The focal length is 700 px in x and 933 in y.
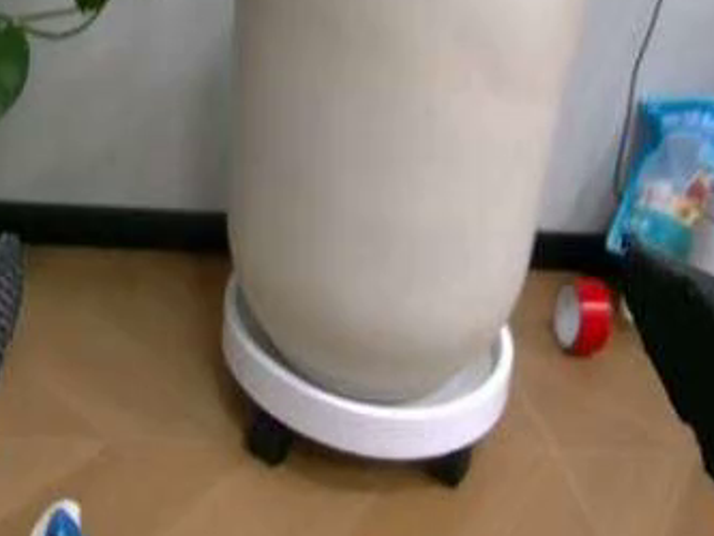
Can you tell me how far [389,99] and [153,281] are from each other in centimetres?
61.6

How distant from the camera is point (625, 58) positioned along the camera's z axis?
1336 mm

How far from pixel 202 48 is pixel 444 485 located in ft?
2.204

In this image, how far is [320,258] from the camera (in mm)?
773

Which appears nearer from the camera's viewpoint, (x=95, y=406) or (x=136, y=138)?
(x=95, y=406)

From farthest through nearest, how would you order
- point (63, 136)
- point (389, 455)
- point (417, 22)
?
point (63, 136), point (389, 455), point (417, 22)

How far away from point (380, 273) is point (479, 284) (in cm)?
11.8

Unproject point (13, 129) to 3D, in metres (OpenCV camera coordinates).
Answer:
(-0.601, -0.182, 1.136)

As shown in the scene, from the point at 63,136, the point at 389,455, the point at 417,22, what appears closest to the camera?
the point at 417,22

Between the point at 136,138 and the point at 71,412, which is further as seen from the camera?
the point at 136,138

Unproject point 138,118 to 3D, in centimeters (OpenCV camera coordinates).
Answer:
(-38.8, -19.8, 118.4)

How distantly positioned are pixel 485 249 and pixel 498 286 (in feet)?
0.167

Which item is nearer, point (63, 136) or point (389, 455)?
point (389, 455)

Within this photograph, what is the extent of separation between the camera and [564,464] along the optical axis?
3.274ft

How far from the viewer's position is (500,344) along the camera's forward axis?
0.939 metres

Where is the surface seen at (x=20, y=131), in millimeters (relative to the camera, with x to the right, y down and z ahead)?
(-591, -179, 1141)

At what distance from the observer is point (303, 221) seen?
76.8cm

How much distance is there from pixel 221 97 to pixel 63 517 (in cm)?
67.1

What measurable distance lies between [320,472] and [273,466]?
6.1 cm

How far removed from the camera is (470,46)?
698mm

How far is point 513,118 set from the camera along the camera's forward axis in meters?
0.751

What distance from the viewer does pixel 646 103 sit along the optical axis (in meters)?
1.340

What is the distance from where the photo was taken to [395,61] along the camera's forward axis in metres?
0.692
